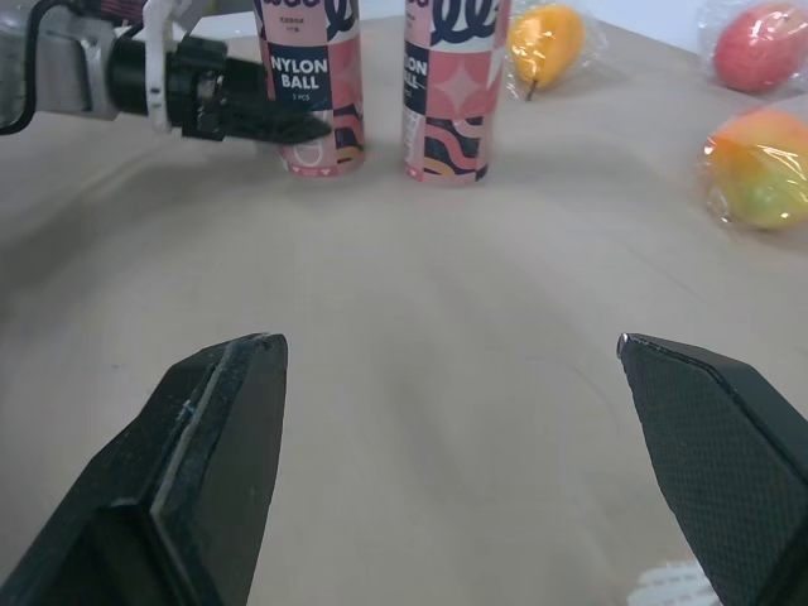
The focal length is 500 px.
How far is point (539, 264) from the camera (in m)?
0.30
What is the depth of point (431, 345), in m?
0.24
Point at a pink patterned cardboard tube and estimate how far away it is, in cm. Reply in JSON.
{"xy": [307, 37], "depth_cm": 29.5}
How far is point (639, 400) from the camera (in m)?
0.10
